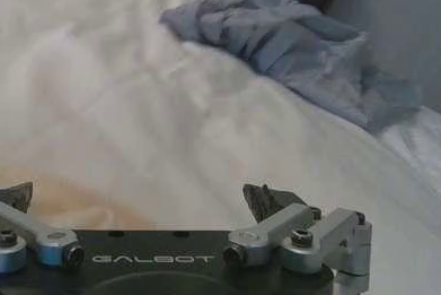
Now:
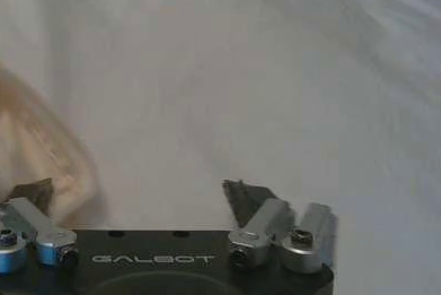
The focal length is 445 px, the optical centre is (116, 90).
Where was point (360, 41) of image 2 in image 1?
[438, 222]
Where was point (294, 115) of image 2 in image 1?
out of view
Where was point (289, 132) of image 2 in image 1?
out of view
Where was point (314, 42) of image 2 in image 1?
[395, 220]
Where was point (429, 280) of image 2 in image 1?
out of view
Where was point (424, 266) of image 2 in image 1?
out of view
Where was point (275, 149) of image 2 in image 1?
out of view
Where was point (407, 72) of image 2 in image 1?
out of view
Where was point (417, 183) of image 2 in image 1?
out of view
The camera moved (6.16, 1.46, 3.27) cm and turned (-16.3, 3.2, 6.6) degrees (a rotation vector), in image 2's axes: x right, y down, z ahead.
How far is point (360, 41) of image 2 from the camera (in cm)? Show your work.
Match in image 1: (438, 222)
Lens distortion: too large to triangulate
Depth by eye: about 45.6 cm
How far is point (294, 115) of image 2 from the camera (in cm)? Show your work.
Match in image 1: out of view, so can't triangulate
Depth by eye: about 31.0 cm
